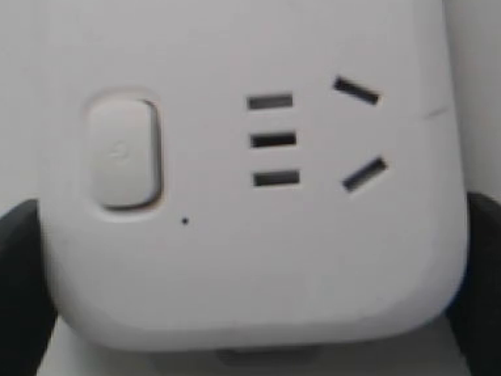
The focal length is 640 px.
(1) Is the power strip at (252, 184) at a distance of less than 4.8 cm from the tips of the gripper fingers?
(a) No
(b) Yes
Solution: (b)
